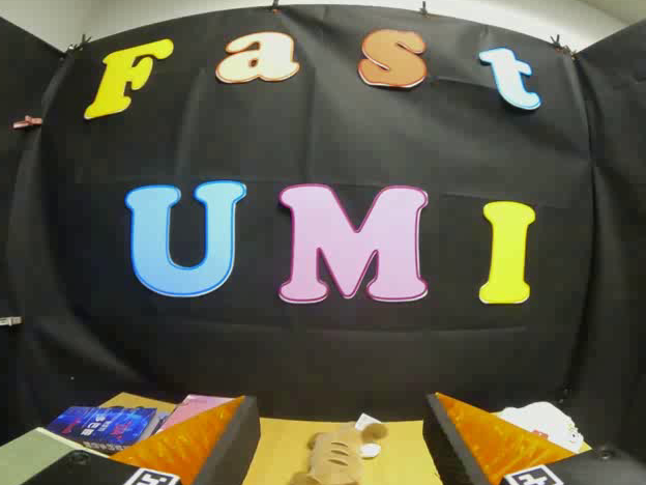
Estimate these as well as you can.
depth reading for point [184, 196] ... 80.5 centimetres
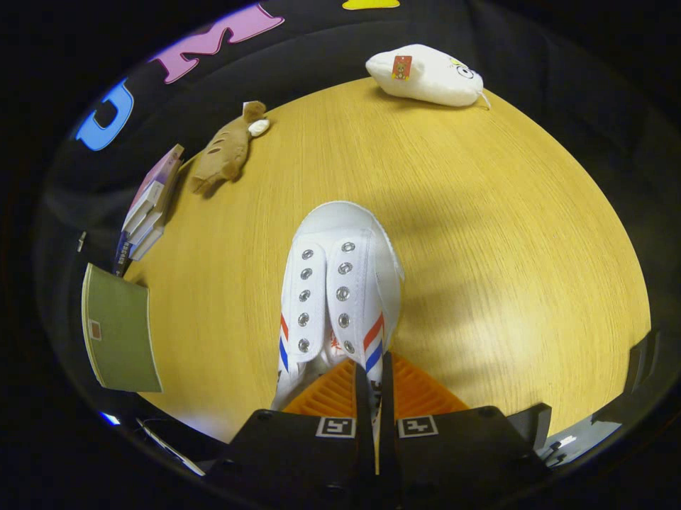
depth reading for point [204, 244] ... 33.1 centimetres
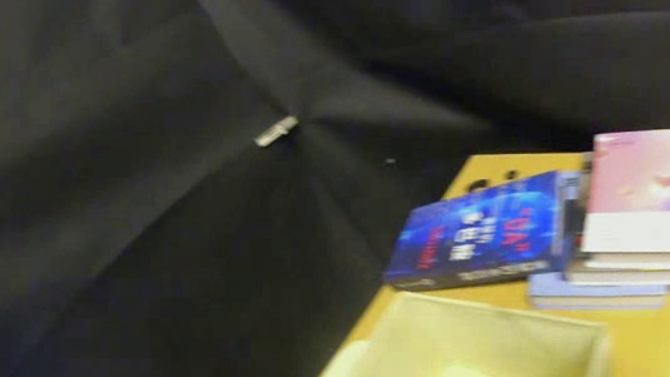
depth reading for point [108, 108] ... 76.5 centimetres
